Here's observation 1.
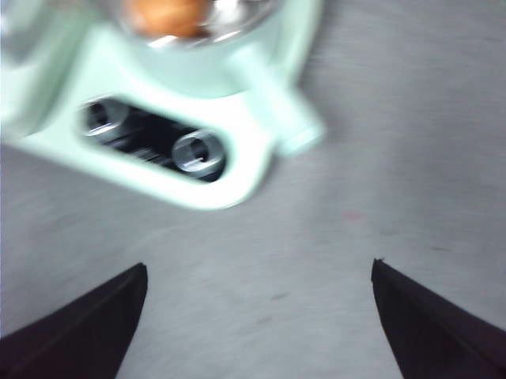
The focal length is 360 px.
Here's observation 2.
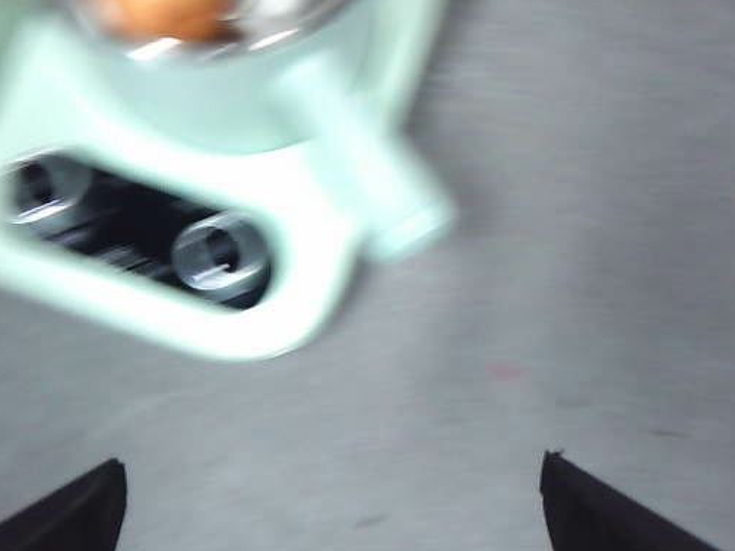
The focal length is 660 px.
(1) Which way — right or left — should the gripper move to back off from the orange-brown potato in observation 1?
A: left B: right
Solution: B
